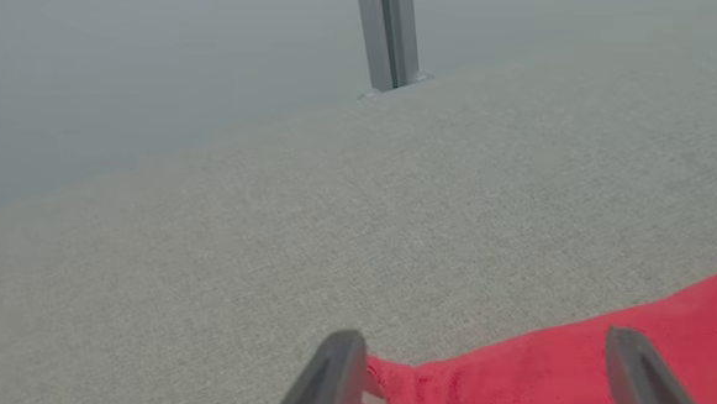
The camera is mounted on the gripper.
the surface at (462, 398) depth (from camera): 0.196 m
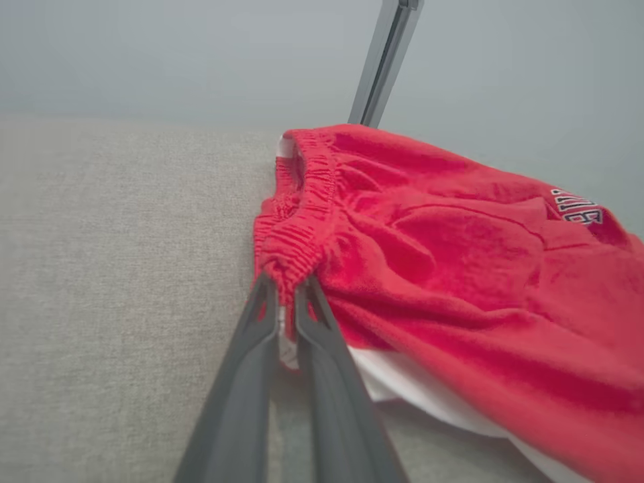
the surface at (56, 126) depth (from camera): 0.248 m
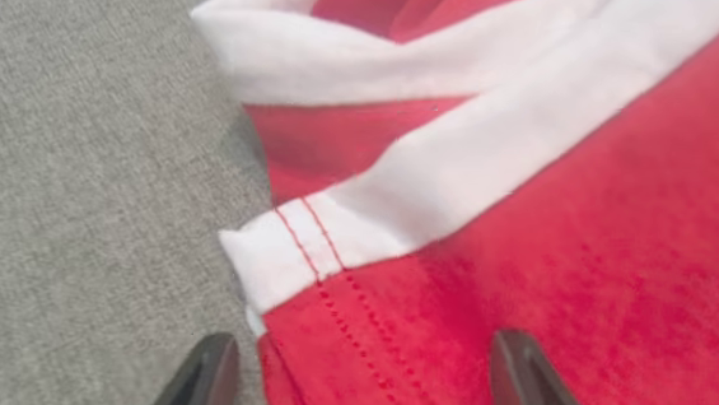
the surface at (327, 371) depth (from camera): 0.104 m
